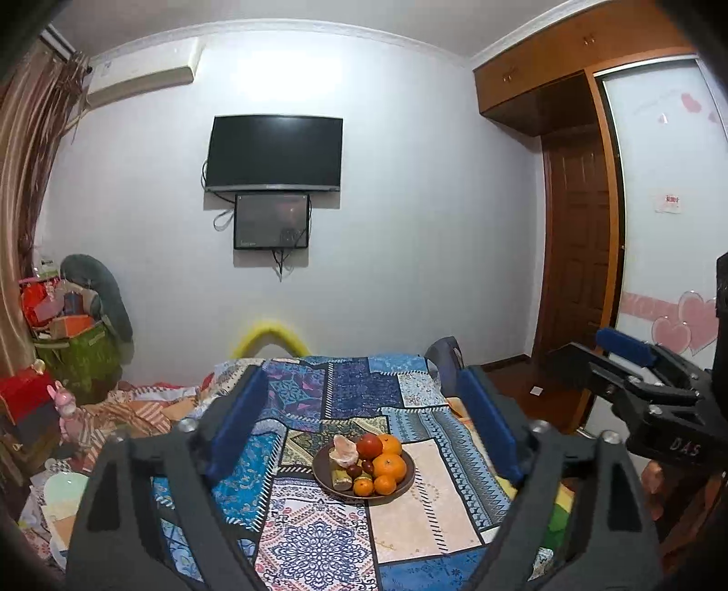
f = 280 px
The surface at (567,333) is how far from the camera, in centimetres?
Approx. 175 cm.

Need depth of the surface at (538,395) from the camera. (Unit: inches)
Approx. 65 in.

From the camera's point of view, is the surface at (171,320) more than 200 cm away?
No.

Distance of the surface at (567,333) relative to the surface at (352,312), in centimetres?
Approx. 167 cm.

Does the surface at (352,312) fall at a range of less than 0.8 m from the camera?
No.

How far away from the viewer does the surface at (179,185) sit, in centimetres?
Approx. 120 cm.

